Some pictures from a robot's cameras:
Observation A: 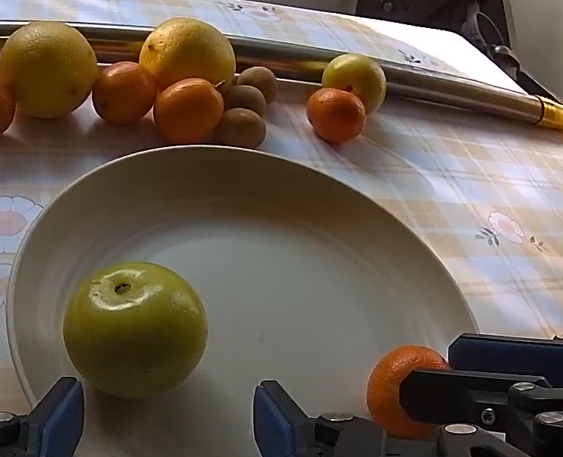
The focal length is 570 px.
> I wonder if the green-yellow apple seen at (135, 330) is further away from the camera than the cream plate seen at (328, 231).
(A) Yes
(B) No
(B) No
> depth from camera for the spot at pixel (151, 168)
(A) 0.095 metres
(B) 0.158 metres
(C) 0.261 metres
(C) 0.261 metres
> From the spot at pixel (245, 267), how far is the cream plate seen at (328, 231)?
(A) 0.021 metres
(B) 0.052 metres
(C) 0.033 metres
(B) 0.052 metres
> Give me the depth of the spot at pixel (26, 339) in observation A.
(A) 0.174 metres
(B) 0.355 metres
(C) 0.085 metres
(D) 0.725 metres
(A) 0.174 metres
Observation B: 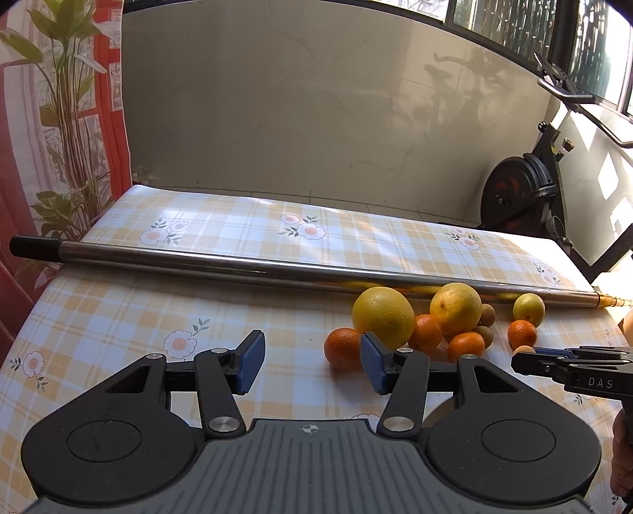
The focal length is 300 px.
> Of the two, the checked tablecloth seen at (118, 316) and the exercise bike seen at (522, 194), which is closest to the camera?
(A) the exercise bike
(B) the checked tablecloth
(B) the checked tablecloth
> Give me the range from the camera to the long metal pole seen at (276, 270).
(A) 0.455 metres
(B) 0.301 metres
(B) 0.301 metres
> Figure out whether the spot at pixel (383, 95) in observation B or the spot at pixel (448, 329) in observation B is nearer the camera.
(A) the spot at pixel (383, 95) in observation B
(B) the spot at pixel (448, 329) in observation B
(B) the spot at pixel (448, 329) in observation B
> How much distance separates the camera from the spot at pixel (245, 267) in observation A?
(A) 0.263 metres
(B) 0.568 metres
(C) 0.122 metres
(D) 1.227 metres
(A) 0.263 metres
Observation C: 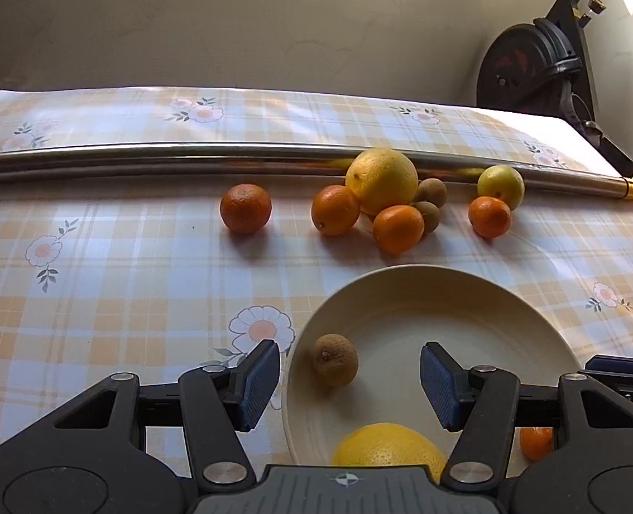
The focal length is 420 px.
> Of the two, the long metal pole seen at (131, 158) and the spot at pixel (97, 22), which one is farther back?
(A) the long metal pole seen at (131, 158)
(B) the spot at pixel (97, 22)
(B) the spot at pixel (97, 22)
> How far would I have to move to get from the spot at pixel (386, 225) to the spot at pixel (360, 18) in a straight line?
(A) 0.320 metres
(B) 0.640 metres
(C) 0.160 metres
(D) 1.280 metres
(D) 1.280 metres
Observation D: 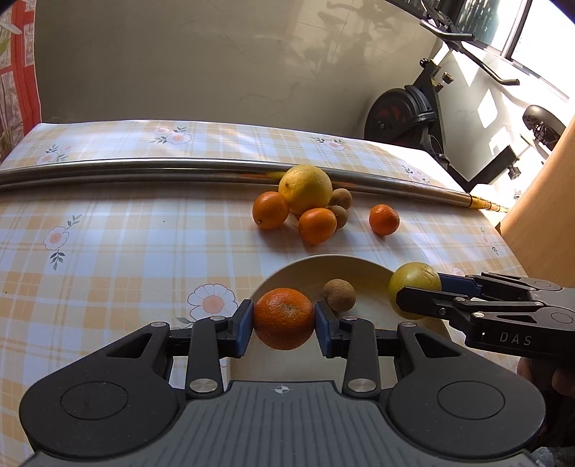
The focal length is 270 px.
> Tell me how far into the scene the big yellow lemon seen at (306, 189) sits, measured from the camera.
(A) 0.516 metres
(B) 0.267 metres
(B) 0.267 metres
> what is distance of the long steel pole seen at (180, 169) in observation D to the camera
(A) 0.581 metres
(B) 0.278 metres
(B) 0.278 metres
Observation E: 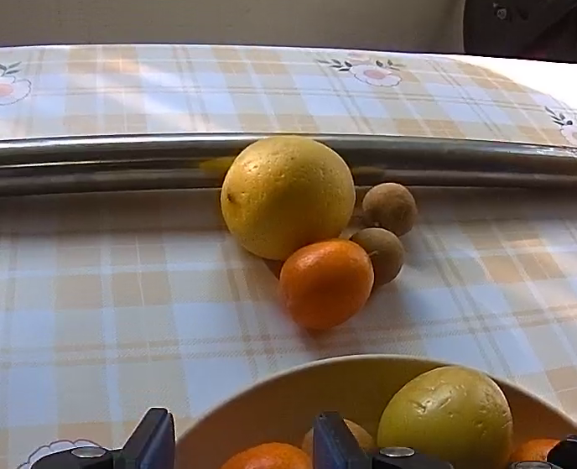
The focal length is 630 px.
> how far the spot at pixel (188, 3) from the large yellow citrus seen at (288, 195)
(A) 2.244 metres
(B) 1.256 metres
(B) 1.256 metres
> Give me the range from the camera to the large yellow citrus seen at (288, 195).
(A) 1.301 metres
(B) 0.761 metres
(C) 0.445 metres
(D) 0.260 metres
(D) 0.260 metres
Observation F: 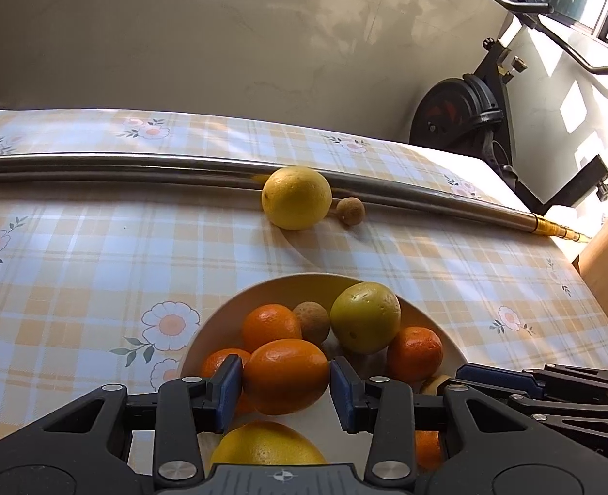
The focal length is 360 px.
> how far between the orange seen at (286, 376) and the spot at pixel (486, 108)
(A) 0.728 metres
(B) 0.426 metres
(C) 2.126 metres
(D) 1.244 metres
(D) 1.244 metres
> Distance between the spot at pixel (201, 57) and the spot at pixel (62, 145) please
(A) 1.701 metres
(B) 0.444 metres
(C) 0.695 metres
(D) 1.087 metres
(D) 1.087 metres
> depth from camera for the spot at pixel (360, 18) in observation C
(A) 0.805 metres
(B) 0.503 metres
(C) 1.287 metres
(C) 1.287 metres
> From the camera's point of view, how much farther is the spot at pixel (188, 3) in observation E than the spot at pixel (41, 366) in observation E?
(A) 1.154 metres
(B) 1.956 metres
(A) 1.154 metres
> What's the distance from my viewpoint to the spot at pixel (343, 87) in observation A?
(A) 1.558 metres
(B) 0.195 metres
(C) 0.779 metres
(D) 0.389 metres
(D) 0.389 metres
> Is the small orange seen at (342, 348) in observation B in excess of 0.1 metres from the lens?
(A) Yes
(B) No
(A) Yes
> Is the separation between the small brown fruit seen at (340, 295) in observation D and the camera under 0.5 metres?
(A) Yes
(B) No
(A) Yes
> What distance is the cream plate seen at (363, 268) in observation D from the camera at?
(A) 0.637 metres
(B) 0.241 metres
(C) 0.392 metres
(B) 0.241 metres
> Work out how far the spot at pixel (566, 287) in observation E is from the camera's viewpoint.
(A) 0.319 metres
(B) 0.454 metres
(A) 0.319 metres
